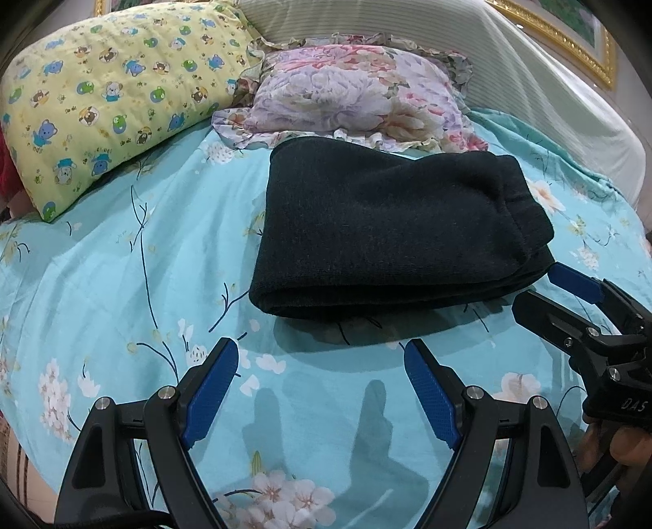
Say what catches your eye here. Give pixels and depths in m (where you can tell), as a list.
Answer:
- pink-and-purple flowered pillow [359, 90]: 0.311 m
- black pants [387, 232]: 0.133 m
- turquoise flowered bedsheet [122, 293]: 0.155 m
- yellow cartoon-print pillow [110, 94]

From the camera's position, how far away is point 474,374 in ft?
0.45

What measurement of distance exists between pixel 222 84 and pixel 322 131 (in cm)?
20.1

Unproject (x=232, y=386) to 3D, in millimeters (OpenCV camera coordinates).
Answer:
(-51, 65, 131)

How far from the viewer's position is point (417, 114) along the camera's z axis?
12.48 inches

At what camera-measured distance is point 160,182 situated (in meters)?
0.26

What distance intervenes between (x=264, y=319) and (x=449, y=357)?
128 millimetres

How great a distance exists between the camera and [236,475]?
9.6 cm

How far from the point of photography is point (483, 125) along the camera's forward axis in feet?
1.24

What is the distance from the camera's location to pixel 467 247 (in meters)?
0.14

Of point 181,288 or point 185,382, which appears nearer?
point 185,382

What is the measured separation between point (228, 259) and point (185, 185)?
12.5 centimetres

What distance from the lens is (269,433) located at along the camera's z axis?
115 mm

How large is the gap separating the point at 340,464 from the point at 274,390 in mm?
57

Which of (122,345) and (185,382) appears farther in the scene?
(122,345)

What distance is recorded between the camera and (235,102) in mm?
352

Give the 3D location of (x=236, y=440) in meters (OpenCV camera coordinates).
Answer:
(-0.046, 0.090, 0.110)

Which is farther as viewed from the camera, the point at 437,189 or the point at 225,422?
the point at 437,189
